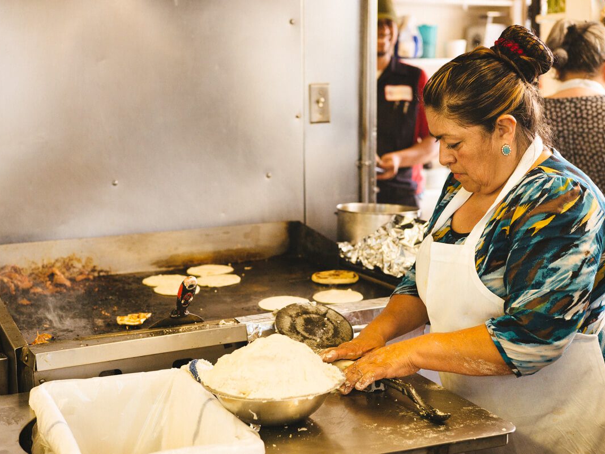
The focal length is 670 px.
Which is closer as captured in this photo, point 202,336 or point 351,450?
point 351,450

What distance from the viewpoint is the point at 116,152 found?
295 centimetres

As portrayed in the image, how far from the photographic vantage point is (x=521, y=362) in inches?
58.9

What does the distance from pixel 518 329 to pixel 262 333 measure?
0.80 m

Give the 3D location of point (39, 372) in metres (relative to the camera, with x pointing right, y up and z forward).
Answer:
(-0.66, -0.37, 1.69)

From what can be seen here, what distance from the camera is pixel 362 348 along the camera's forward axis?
1761 mm

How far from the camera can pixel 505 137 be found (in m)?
1.63

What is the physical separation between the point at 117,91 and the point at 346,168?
3.94ft

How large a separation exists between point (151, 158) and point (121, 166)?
14 cm

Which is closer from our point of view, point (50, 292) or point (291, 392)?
point (291, 392)

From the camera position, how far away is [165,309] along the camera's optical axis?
2.37 meters

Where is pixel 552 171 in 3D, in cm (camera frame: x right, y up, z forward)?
(58, 13, 157)

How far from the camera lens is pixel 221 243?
10.2 feet

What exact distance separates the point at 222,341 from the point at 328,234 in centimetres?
164

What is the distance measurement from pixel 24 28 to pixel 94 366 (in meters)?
1.62

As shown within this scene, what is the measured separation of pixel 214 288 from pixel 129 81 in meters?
1.01

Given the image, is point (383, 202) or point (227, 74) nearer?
point (227, 74)

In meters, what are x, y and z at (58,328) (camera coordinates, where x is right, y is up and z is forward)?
(-0.79, -0.32, 2.16)

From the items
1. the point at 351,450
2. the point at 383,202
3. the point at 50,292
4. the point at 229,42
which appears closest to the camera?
the point at 351,450

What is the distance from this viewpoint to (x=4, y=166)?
9.03 ft

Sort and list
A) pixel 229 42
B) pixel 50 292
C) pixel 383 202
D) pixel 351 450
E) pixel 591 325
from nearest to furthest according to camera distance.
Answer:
pixel 351 450 → pixel 591 325 → pixel 50 292 → pixel 229 42 → pixel 383 202

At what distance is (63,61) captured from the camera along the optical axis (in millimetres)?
2801

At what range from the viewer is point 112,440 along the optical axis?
4.94ft
